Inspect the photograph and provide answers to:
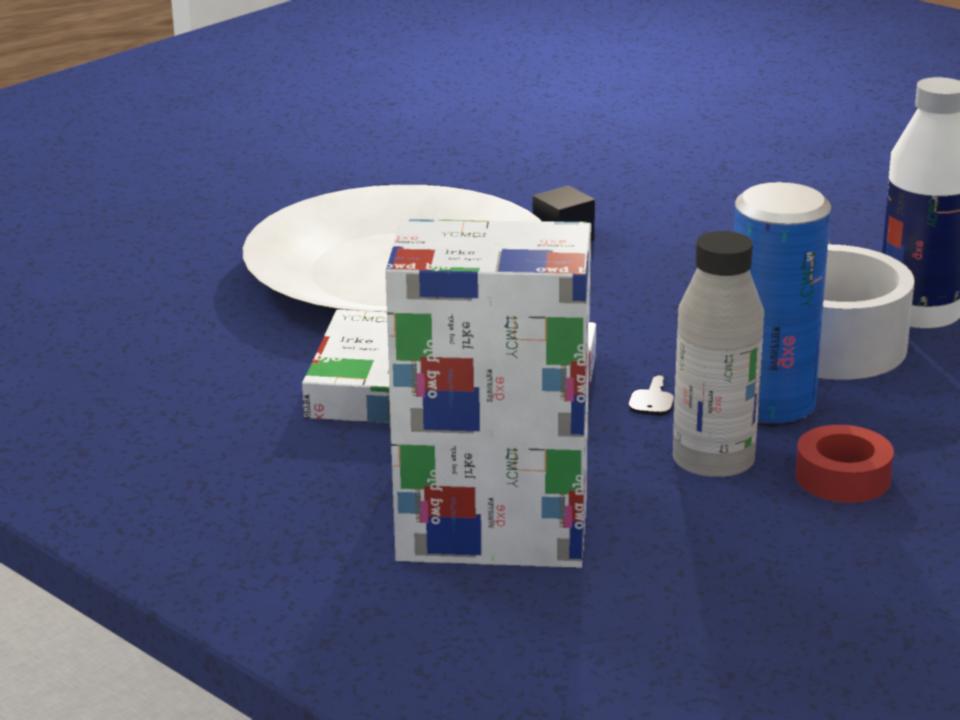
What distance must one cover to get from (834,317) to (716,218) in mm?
254

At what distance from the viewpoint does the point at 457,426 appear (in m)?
0.958

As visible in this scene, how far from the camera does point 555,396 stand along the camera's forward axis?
94.6cm

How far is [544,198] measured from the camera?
1347 mm

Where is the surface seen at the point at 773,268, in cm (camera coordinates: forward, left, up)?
(107.1, -16.3, 5.1)

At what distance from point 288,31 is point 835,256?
2.411 feet

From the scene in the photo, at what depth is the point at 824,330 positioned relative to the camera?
45.59 inches

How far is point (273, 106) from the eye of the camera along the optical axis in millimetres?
1611

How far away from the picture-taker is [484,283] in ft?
3.021

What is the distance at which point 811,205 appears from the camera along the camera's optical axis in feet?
3.506

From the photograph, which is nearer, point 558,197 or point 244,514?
point 244,514

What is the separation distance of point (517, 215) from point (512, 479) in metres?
0.412

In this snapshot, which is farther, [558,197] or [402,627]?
[558,197]

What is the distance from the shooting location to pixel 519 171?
147.6cm

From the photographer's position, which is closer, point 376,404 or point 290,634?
point 290,634

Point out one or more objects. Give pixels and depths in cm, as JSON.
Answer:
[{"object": "can", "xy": [787, 292], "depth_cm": 107.6}, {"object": "box", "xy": [489, 390], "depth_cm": 94.7}]

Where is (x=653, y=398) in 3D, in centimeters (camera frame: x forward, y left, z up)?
(114.6, -10.3, -2.3)

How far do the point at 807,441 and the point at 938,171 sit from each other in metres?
0.222
